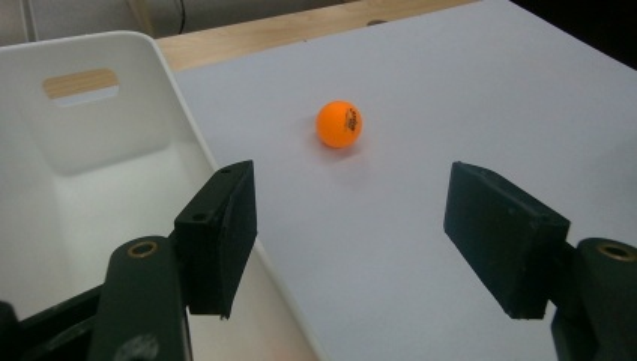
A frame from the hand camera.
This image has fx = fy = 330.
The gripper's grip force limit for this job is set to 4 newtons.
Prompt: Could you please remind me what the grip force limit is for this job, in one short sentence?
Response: The grip force limit is 4 newtons.

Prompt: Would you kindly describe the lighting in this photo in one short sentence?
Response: The lighting is rather dim, with soft shadows.

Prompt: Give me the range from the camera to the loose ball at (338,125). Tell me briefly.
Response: I'd estimate 0.27 metres.

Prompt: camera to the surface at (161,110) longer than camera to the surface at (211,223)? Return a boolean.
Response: true

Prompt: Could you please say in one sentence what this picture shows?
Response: A dark two-fingered gripper is held over a pale surface with an orange ball on it and a white bin to the left.

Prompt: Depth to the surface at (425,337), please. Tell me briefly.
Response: 0.21 metres.

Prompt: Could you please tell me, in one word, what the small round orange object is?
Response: Ball

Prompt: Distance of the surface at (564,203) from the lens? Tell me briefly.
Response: It's roughly 0.29 metres from the lens.

